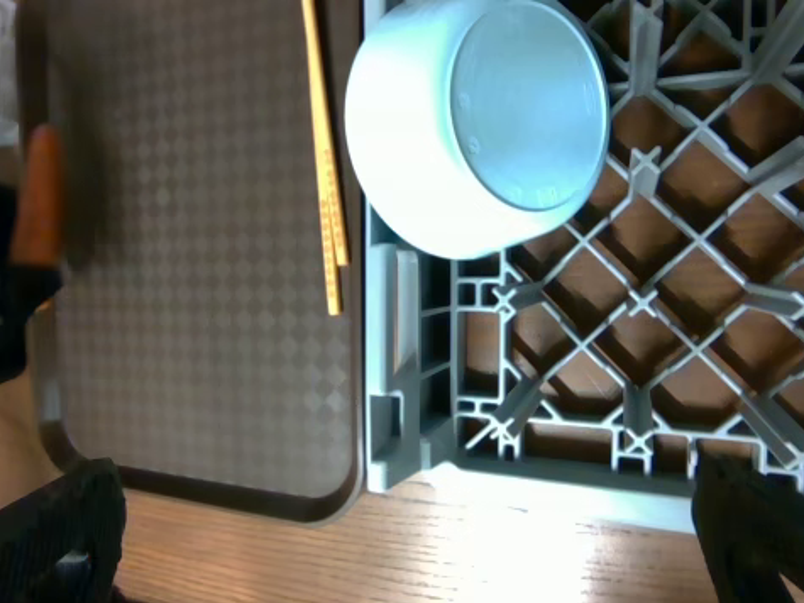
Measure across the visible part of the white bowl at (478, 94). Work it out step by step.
Real size ~ 11.0 cm
Edge pixels: (346, 129), (608, 129)
Apparent size = 608 - 346 = 262 px
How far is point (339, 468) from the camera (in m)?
0.36
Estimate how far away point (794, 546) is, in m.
0.07
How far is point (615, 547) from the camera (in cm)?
30.3
